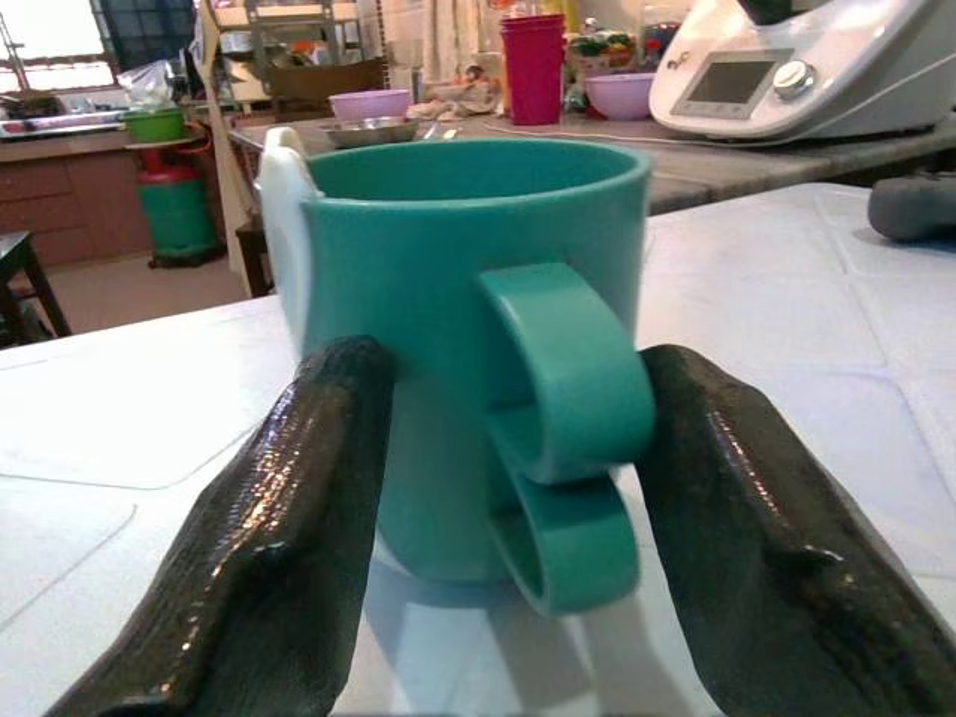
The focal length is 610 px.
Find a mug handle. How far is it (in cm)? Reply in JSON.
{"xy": [560, 426], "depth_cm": 7.3}
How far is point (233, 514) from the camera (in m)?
0.061
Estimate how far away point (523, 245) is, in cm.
9.6
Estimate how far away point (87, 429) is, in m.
0.236
